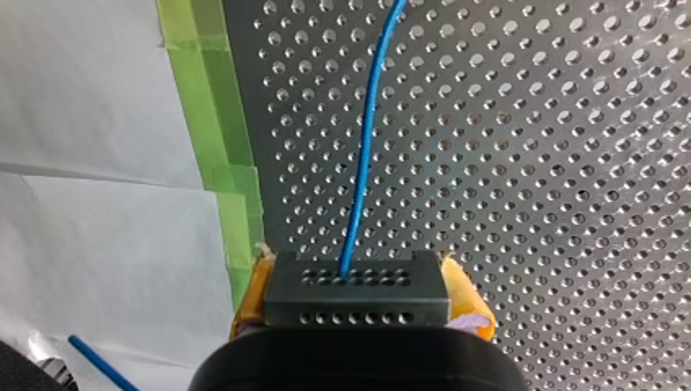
Distance from the point at 523,75 to the point at 624,365?
Options: 28 centimeters | 42 centimeters

28 centimeters

For this image, determine the depth of the point at 385,214.
Options: 22 centimeters | 40 centimeters | 12 centimeters

40 centimeters

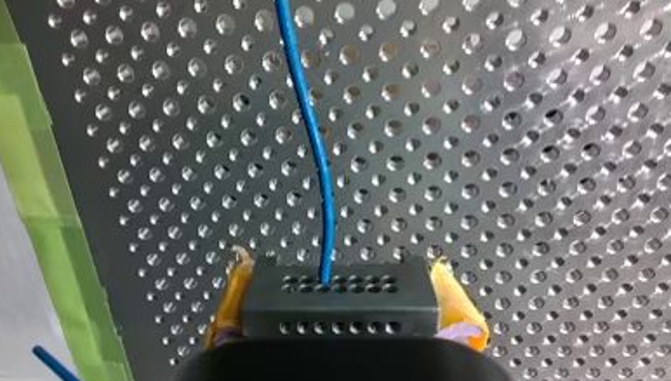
Distance from the point at 583,181 to the black connector block at 343,307?
Options: 23 centimeters | 4 centimeters | 7 centimeters | 13 centimeters

23 centimeters

For this image, determine the depth of the point at 299,42.
Options: 55 centimeters | 27 centimeters

27 centimeters

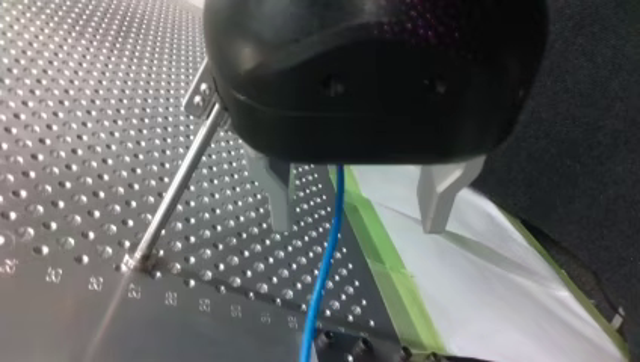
Distance from the point at 18,130 to the thin upright post at 181,181?
Options: 14 centimeters | 8 centimeters

14 centimeters

For this image, determine the depth of the point at 504,293.
Options: 54 centimeters | 14 centimeters | 104 centimeters | 28 centimeters

54 centimeters

